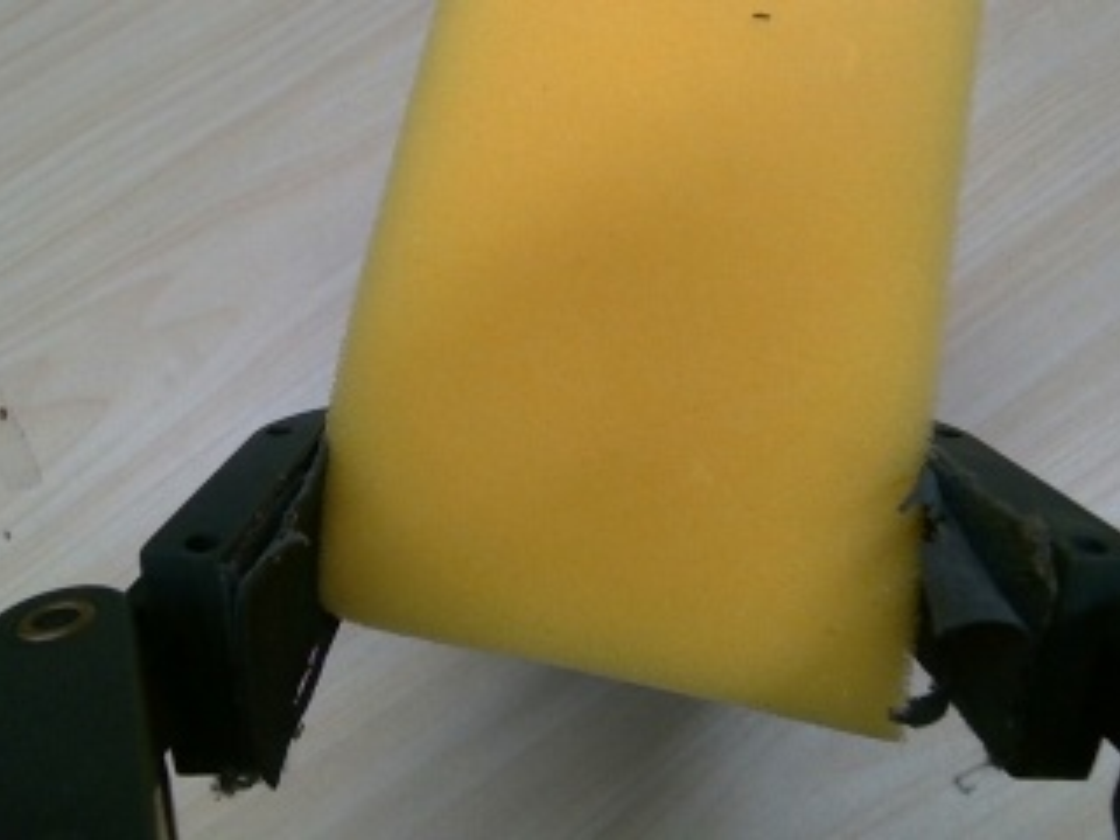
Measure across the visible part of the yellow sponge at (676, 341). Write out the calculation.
Real size ≈ 6.7 cm
Edge pixels: (355, 308), (933, 369)
Size in pixels = √((933 − 355)² + (369 − 308)²) = 581 px
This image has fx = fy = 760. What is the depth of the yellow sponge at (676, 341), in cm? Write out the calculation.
Depth = focal length × real size ÷ size in pixels = 760 × 6.7 ÷ 581 = 8.8 cm
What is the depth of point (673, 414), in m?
0.083
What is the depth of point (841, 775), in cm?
15.5
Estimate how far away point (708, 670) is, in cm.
8.0
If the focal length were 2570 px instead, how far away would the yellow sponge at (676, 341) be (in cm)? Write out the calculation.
Depth = focal length × real size ÷ size in pixels = 2570 × 6.7 ÷ 581 = 29.6 cm
